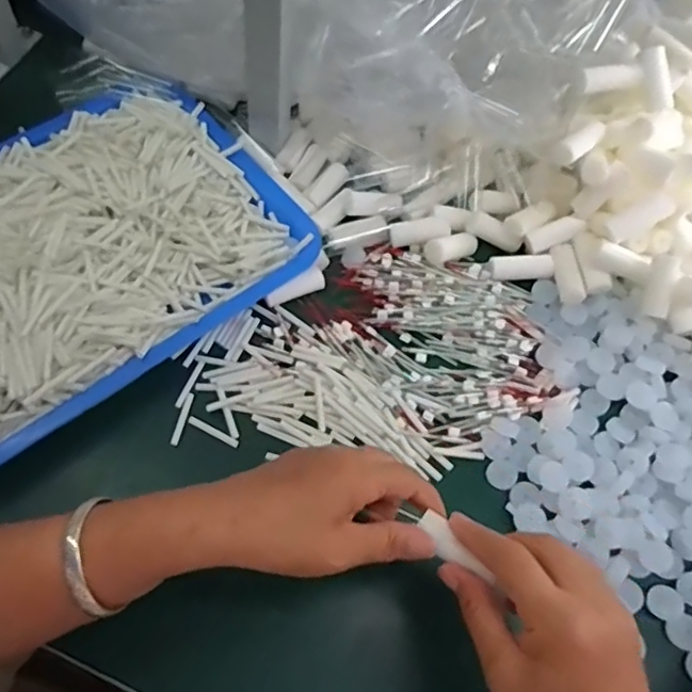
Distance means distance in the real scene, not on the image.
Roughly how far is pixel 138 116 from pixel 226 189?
10.1 centimetres

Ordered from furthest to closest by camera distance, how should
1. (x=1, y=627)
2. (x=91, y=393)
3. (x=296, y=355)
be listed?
1. (x=296, y=355)
2. (x=91, y=393)
3. (x=1, y=627)

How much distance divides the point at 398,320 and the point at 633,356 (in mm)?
185

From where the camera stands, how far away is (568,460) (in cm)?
46.2

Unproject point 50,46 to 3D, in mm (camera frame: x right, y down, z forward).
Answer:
(-303, -308, 602)

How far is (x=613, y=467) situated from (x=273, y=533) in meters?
0.27

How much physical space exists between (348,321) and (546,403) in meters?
0.16

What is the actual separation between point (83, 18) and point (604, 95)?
47.0 cm

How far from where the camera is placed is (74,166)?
0.49 m

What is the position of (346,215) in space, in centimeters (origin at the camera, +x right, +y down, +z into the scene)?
(-0.1, -11.5, 54.2)

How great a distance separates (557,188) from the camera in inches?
21.61

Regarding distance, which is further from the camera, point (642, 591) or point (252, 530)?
point (642, 591)

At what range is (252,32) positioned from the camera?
18.31 inches

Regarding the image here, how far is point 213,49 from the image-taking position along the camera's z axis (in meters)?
0.51

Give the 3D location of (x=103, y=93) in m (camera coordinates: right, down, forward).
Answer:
(-0.226, -0.236, 0.554)

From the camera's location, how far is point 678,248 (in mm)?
515

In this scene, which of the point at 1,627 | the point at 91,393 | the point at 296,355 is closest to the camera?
the point at 1,627

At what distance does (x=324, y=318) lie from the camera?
19.83 inches

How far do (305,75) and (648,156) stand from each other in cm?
28.9

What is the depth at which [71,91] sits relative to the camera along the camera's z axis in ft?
1.86

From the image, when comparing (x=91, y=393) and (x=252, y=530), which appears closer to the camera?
(x=252, y=530)

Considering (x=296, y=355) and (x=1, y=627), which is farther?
(x=296, y=355)

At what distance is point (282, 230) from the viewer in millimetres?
522
